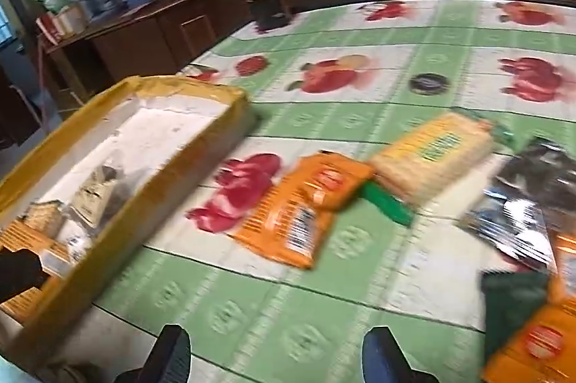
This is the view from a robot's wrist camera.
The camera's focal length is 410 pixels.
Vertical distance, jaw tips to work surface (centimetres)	7
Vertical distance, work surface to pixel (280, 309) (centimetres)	0
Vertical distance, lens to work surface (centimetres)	18
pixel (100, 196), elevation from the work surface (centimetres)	4
